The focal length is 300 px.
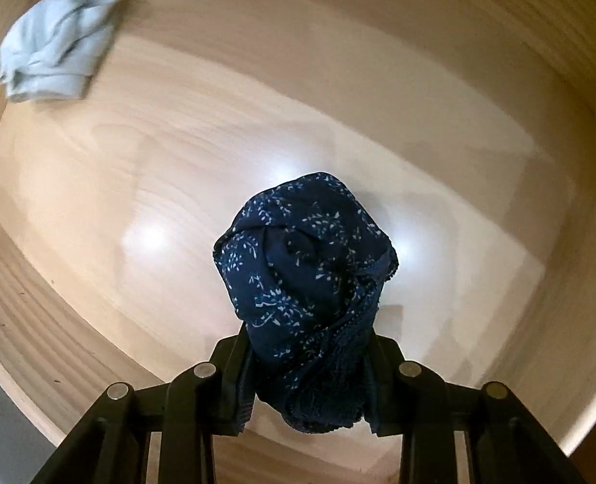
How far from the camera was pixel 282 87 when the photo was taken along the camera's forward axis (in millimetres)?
123

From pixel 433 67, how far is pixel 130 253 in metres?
0.18

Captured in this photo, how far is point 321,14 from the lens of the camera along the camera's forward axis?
11.6cm

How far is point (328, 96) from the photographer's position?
0.399 ft

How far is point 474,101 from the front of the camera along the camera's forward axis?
4.56 inches

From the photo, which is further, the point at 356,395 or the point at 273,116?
the point at 273,116

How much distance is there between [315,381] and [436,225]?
0.282 ft

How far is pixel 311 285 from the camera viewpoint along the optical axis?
84 millimetres

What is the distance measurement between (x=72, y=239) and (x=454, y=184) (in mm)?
208

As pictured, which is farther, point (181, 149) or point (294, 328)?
point (181, 149)

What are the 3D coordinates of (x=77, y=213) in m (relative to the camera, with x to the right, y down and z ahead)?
(-0.127, -0.016, 0.137)

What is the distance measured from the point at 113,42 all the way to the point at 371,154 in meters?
0.17

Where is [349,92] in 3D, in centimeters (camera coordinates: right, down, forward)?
(2.3, -6.7, 12.1)

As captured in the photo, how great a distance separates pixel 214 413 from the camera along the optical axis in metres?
0.07

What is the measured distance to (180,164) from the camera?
0.13 metres

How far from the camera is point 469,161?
12.0 centimetres
